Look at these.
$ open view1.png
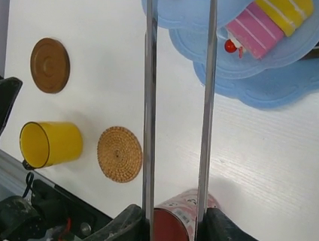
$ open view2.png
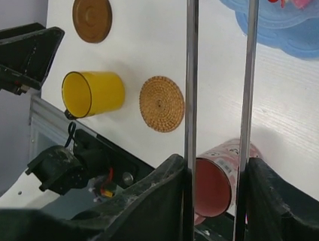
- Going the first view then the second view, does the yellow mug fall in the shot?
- No
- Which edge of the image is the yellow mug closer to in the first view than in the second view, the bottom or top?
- Bottom
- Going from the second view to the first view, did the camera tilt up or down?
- Up
